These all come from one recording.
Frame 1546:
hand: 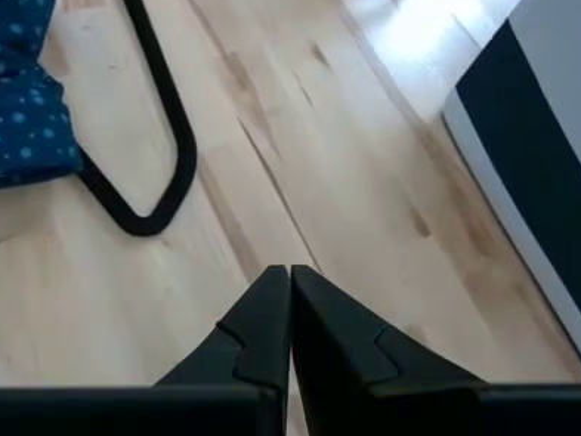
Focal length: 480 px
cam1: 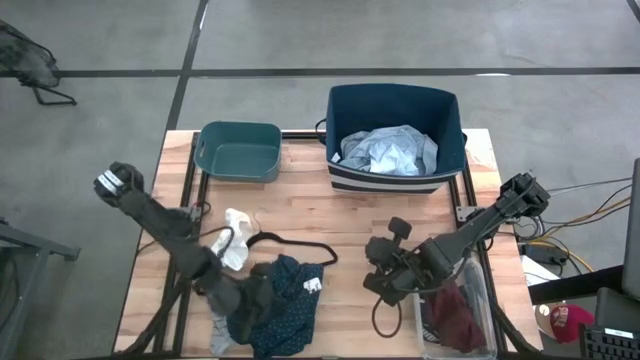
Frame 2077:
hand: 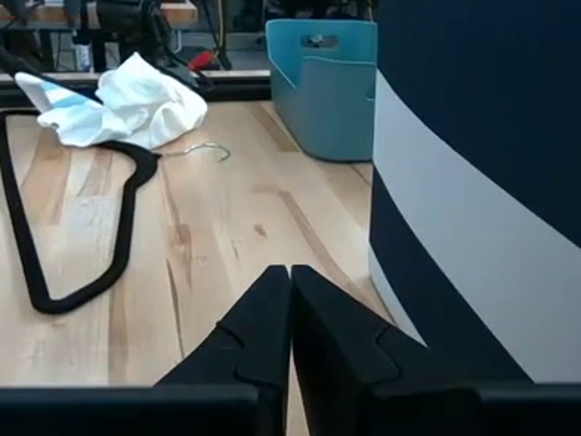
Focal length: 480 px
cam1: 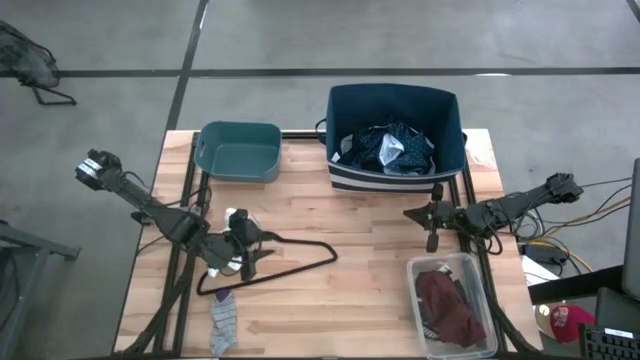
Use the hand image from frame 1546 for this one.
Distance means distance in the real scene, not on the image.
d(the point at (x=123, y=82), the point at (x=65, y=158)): 92mm
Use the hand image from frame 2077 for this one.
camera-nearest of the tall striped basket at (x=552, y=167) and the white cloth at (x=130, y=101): the tall striped basket
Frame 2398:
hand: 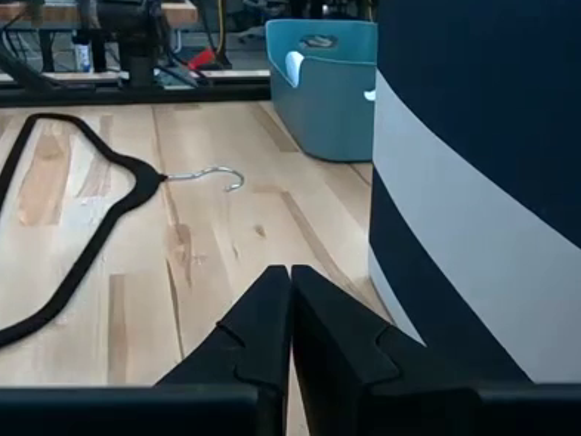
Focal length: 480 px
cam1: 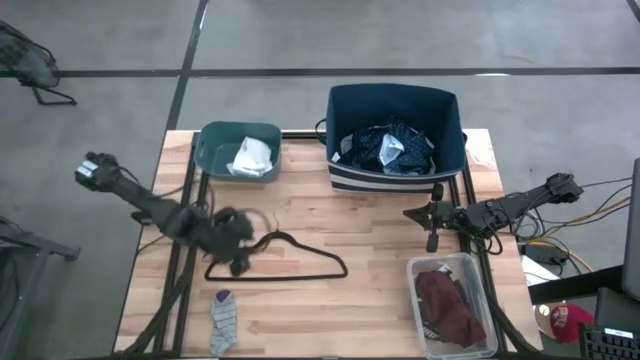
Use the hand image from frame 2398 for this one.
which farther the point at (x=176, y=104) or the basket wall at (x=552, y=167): the point at (x=176, y=104)
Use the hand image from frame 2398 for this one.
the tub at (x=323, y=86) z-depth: 515mm
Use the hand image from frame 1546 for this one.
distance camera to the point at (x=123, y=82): 310mm
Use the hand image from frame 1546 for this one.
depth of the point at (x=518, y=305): 355mm
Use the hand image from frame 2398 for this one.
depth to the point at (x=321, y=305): 83mm
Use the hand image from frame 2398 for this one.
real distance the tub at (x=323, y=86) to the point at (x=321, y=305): 460mm
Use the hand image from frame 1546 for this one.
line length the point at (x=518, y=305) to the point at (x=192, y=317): 232mm
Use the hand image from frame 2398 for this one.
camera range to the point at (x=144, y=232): 411mm
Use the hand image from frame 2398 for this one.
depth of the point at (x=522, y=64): 159mm
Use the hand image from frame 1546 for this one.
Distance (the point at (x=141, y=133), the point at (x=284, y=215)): 105mm
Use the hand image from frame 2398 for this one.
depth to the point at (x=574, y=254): 148mm
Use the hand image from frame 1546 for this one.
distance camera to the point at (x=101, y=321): 257mm
